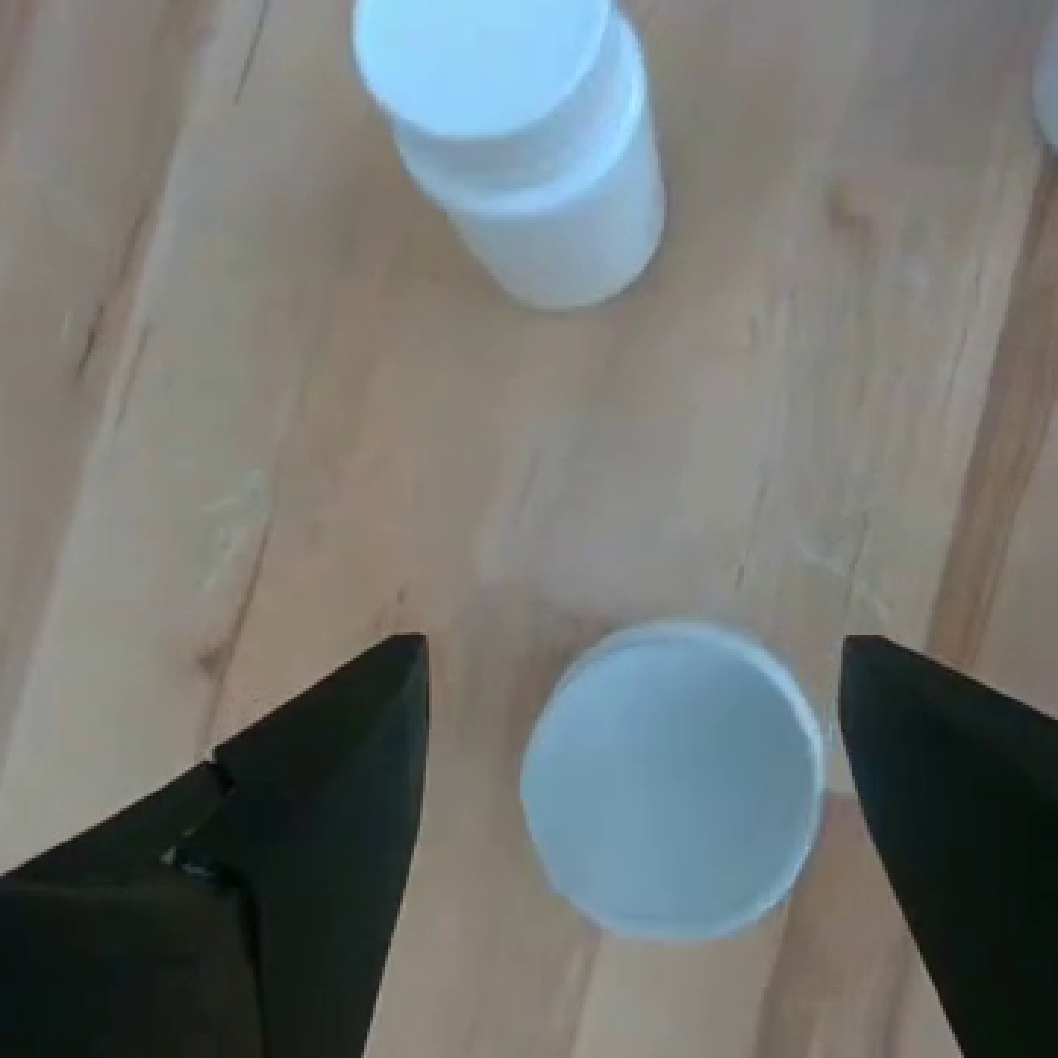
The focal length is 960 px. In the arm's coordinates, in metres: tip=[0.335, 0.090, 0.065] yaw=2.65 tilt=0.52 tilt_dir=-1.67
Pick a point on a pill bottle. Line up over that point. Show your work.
Pill bottle: at (671, 780)
Spot straight below the gripper: (660, 685)
Offset right in the picture ~ 0.001 m
Offset up in the picture ~ -0.011 m
Picture right, in the arm's axes = (cos(yaw), sin(yaw)) = (cos(2.65), sin(2.65)) = (-0.882, 0.472)
Picture up, in the arm's axes = (-sin(yaw), cos(yaw)) = (-0.472, -0.882)
Move = offset right * picture right + offset up * picture up = 0.001 * (-0.882, 0.472) + (-0.011) * (-0.472, -0.882) = (0.004, 0.010) m
Goal = tip + move = (0.335, 0.090) + (0.004, 0.010) = (0.339, 0.100) m
Distance to move = sqrt(0.004**2 + 0.010**2) = 0.011 m
Lined up already (within 0.02 m)? 0.011 < 0.02, so yes
